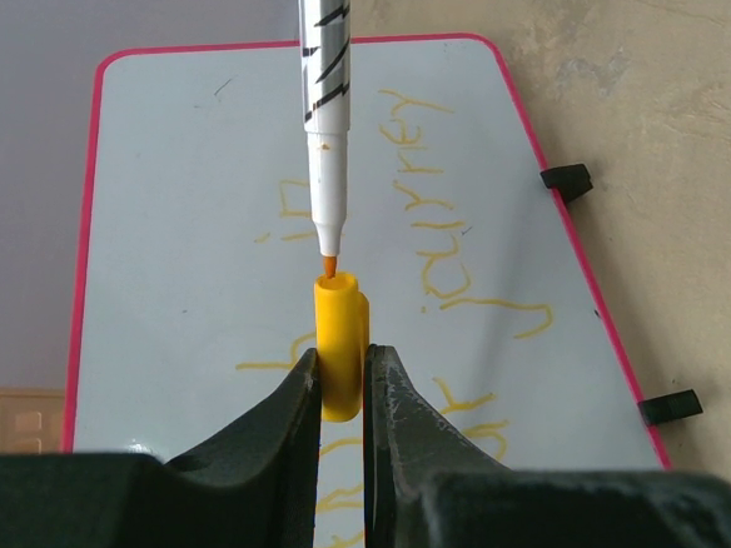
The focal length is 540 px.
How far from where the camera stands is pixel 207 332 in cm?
29.3

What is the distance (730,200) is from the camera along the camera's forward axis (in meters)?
0.299

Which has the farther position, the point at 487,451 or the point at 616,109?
the point at 616,109

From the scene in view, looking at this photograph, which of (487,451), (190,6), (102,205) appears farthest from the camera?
(190,6)

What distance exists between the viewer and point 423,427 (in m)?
0.090

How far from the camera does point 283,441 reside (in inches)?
3.30

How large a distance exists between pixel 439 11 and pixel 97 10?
14.94 inches

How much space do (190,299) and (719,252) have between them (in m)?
0.300

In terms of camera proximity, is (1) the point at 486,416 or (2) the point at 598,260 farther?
(2) the point at 598,260

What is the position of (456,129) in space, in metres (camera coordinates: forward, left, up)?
(0.376, -0.064, 0.102)

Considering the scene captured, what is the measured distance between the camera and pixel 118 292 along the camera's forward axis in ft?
0.986

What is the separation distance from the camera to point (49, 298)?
1.954 ft

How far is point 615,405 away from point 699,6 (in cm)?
25.8

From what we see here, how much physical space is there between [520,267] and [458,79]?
16.2 cm

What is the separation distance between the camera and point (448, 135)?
37.2 cm

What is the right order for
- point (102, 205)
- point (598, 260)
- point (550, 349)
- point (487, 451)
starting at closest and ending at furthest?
point (487, 451), point (550, 349), point (102, 205), point (598, 260)

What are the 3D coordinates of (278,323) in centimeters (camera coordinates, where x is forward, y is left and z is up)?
(29.8, 4.8, -2.7)

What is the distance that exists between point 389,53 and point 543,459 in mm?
306

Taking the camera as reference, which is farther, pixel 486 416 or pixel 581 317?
pixel 581 317

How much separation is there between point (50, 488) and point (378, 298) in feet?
0.905

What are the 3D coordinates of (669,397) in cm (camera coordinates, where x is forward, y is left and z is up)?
(27.4, -15.8, -6.4)

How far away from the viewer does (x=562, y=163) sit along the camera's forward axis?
384 mm

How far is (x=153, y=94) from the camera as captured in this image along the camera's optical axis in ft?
1.219
